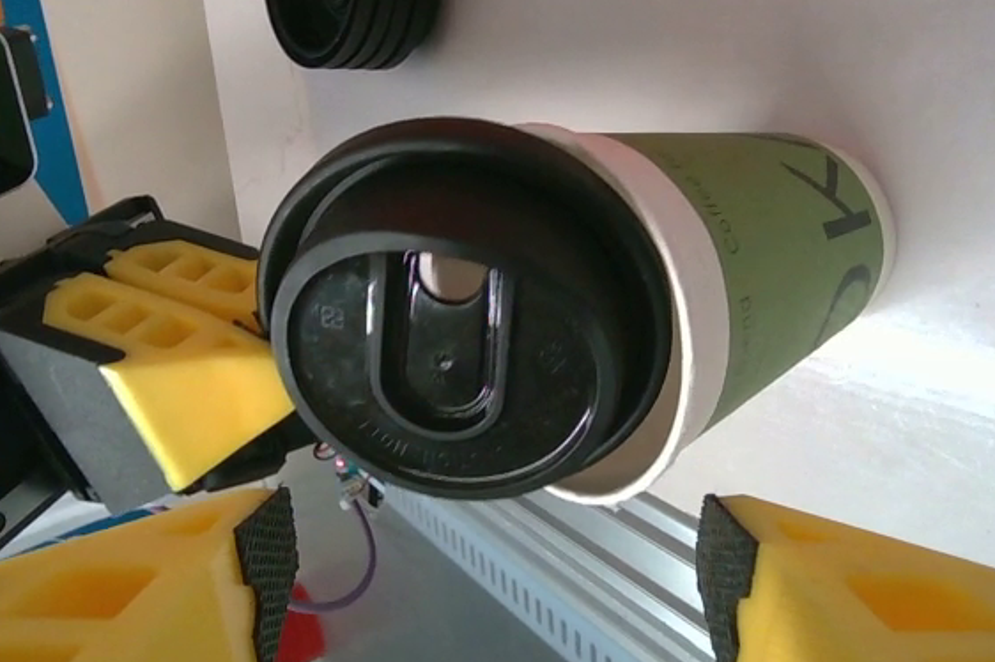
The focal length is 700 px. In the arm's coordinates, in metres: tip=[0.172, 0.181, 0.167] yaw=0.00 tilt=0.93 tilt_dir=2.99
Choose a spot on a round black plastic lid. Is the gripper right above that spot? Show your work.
Round black plastic lid: pixel (436, 338)
Going straight down, the gripper lands at: (972, 280)
Error right in the image ≈ -0.035 m
Error up in the image ≈ 0.011 m, ignoring height (the point only appears below the landing spot because of the viewpoint)
Image right, in the arm's axes = (cos(yaw), sin(yaw)) = (cos(0.00), sin(0.00)) = (1.000, 0.000)
Image up, in the arm's axes = (-sin(yaw), cos(yaw)) = (0.000, 1.000)
Move = error right * image right + error up * image up = -0.035 * (1.000, 0.000) + 0.011 * (0.000, 1.000) = (-0.035, 0.011) m
New position = tip + move = (0.172, 0.181) + (-0.035, 0.011) = (0.137, 0.192) m
Distance to move = sqrt((-0.035)^2 + 0.011^2) = 0.037 m
Lined up (within 0.02 m)? 0.037 >= 0.02, so no
